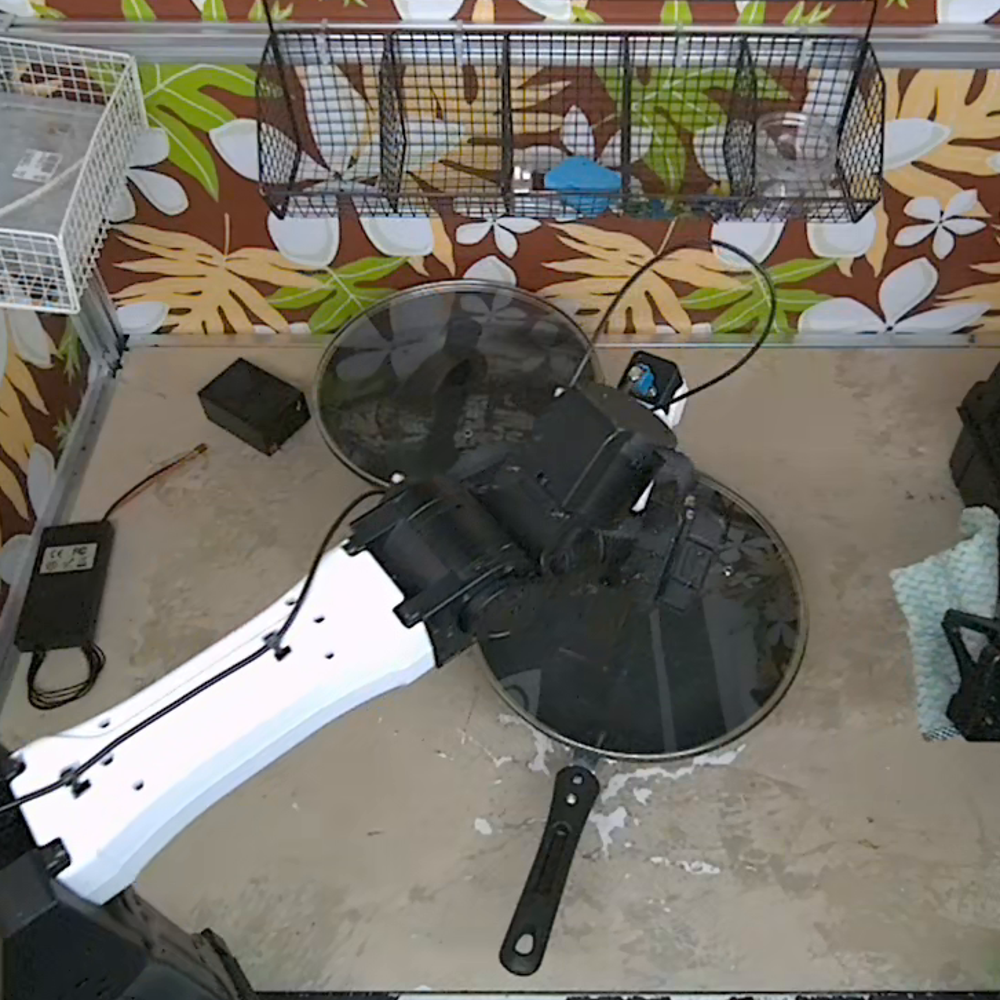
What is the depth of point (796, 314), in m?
1.252
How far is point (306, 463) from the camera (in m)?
1.116
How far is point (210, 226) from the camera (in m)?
1.138
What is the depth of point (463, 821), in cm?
87.1
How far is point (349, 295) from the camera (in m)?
1.227
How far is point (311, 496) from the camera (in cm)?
109.5
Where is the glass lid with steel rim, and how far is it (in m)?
(594, 657), 0.777 m
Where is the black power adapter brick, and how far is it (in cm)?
(62, 603), 98.5 cm
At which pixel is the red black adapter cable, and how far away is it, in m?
(42, 701), 0.927 m
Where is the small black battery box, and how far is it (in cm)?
(250, 402), 113.1 cm
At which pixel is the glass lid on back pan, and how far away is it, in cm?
(431, 389), 95.4 cm
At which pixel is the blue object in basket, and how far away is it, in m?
(580, 181), 0.959 m
